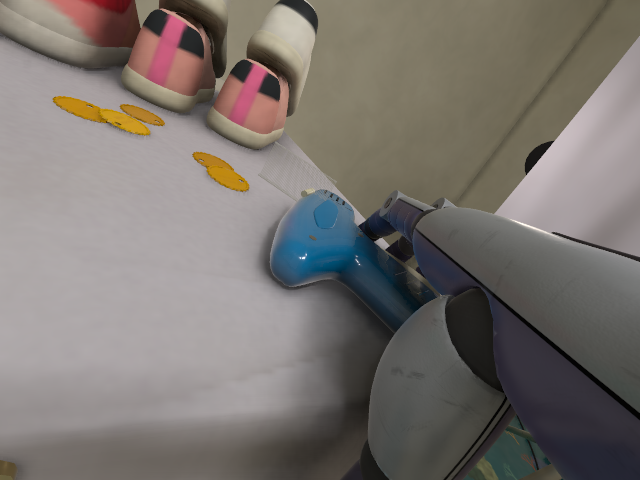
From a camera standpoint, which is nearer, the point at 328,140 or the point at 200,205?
the point at 200,205

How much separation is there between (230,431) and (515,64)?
2.193 m

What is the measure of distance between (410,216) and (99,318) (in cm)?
11.8

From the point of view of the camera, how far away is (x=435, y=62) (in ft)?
5.114

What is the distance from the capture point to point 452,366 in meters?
0.073

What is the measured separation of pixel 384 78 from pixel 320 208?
152.6 cm

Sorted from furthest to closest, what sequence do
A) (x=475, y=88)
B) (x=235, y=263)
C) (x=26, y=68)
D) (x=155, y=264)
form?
(x=475, y=88), (x=26, y=68), (x=235, y=263), (x=155, y=264)

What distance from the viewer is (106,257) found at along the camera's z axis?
0.355 feet

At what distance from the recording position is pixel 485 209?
2024 mm

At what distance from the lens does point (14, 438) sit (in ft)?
0.202

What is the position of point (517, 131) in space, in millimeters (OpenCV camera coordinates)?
(1181, -649, 1970)

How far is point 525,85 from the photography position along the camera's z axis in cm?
185.0

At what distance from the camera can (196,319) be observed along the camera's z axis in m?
0.106

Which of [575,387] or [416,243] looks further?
[416,243]

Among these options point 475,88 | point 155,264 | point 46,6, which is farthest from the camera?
point 475,88

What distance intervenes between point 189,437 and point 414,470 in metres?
0.056

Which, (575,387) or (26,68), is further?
(26,68)

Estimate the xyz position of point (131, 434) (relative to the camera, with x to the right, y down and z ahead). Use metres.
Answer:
(-0.042, 0.043, 0.073)

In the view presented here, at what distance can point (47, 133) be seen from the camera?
0.504 ft

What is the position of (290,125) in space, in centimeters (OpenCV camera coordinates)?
(-13.1, -50.9, 146.5)

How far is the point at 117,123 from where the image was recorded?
202mm

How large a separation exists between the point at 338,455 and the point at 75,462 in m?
0.088

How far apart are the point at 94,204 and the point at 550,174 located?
33.46 inches
